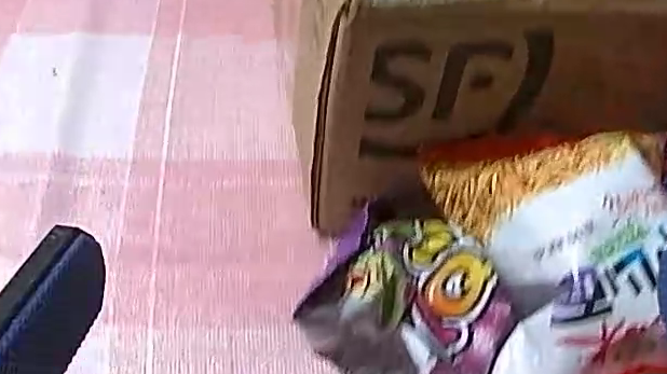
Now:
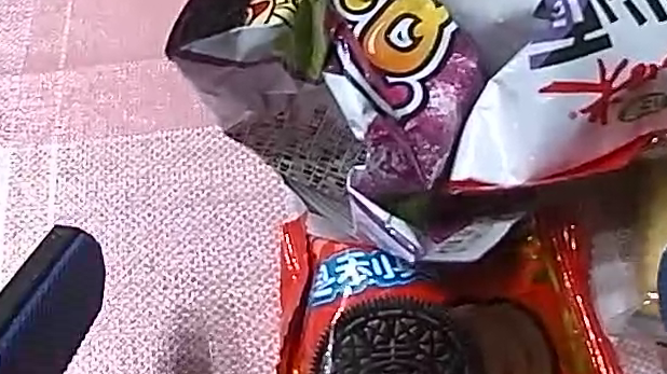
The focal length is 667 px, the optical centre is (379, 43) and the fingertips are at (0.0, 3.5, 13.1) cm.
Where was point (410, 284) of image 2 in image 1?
out of view
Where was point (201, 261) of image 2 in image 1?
out of view
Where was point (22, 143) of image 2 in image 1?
[119, 326]
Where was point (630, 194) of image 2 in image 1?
out of view
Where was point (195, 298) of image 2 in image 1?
out of view
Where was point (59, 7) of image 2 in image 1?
[149, 202]
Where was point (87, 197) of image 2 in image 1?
out of view
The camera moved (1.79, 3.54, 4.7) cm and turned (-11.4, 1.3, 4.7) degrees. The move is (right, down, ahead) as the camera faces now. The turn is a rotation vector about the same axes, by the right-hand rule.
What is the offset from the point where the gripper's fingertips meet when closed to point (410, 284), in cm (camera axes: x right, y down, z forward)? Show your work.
Match in image 1: out of view, so can't triangulate
Depth by eye ≈ 13.0 cm
Right of the camera ≈ 0.6 cm
Down from the camera ≈ 4.9 cm
From the fingertips = (right, down, depth) − fingertips = (0.6, 4.9, 13.0) − (0.0, 3.5, 13.1) = (0.6, 1.4, -0.1) cm
Between the fingers? maybe
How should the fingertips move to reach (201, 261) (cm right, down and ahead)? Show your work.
Match in image 1: out of view, so can't triangulate
Depth by eye ≈ 16.4 cm
Right of the camera ≈ -4.7 cm
Down from the camera ≈ 5.7 cm
From the fingertips = (right, down, depth) − fingertips = (-4.7, 5.7, 16.4) − (0.0, 3.5, 13.1) = (-4.7, 2.2, 3.3) cm
Between the fingers? no
